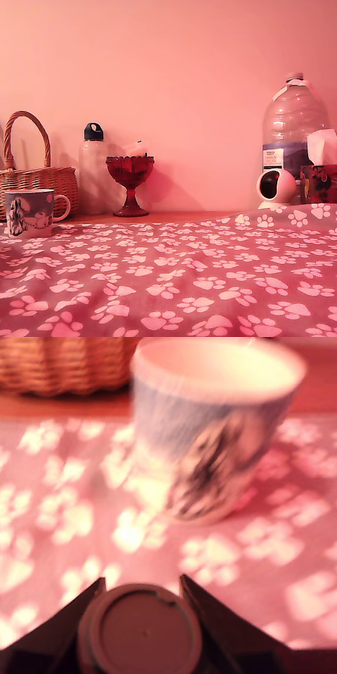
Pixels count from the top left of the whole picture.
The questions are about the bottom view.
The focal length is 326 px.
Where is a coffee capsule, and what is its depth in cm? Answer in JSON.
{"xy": [140, 635], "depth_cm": 8.3}
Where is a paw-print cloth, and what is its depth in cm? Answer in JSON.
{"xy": [3, 525], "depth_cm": 19.7}
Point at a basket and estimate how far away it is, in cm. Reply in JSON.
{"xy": [39, 366], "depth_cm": 26.1}
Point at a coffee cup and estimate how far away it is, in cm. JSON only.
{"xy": [212, 424], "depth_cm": 14.6}
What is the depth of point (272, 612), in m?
0.167
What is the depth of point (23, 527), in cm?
19.7
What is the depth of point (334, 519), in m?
0.219
